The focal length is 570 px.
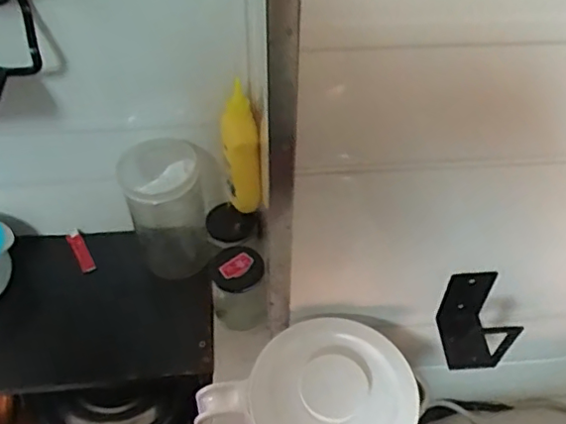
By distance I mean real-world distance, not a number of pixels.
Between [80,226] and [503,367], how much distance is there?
0.581 meters

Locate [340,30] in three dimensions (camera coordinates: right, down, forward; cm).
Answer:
(3.0, -9.6, 30.0)

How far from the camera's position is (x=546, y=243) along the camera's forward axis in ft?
1.496

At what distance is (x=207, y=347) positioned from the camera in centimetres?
71.4

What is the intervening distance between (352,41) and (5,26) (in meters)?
0.412

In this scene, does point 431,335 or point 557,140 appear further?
point 431,335

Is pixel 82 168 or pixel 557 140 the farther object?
pixel 82 168

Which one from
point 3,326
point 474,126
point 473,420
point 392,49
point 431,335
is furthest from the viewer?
point 3,326

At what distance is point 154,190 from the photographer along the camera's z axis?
0.670m

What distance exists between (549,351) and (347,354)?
0.833 ft

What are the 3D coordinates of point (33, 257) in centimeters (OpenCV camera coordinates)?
(-35.3, 6.4, 80.8)

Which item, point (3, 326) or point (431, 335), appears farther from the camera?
point (3, 326)

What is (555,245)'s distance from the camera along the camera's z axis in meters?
0.459

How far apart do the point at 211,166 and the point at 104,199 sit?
158 millimetres

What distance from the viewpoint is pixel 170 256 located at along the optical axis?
32.06 inches

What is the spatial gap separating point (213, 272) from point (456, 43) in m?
0.445

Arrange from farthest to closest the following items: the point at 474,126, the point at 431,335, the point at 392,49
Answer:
the point at 431,335 → the point at 474,126 → the point at 392,49

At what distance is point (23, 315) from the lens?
79.0 centimetres

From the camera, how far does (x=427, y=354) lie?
1.898 feet

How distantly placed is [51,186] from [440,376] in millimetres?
533

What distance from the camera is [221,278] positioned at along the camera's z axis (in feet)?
2.246

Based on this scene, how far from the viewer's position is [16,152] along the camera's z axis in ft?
2.282

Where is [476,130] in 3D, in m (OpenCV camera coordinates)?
(0.123, -0.052, 0.365)
